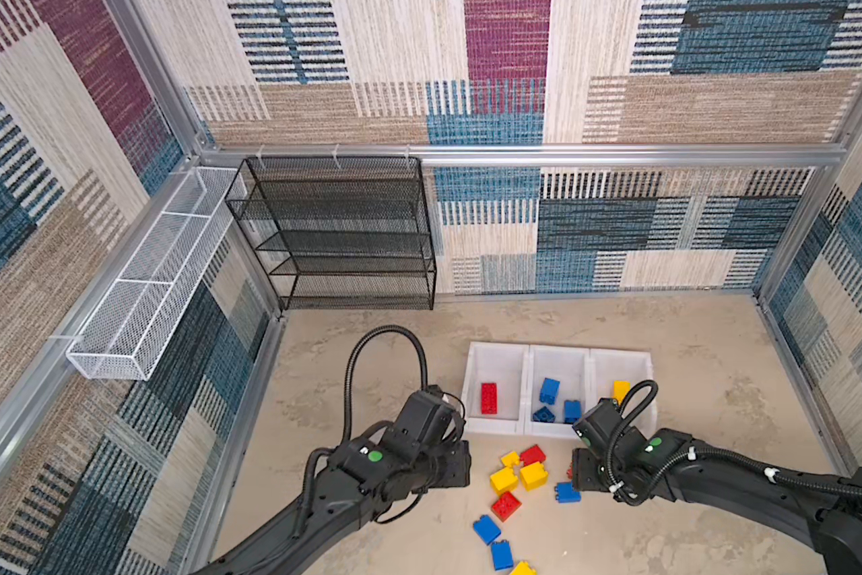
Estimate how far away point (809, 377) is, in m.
1.107
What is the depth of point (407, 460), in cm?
60.8
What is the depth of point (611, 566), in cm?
84.5
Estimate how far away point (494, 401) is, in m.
1.017
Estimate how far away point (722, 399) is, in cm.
104.4
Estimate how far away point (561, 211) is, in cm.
108.9
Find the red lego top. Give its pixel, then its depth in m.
(534, 455), 0.957 m
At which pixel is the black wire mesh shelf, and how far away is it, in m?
(323, 233), 1.113 m
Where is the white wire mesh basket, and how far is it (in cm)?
(128, 337), 71.2 cm
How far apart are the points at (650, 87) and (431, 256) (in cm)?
53.9
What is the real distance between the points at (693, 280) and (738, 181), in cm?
26.7
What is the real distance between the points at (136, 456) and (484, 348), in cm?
60.8
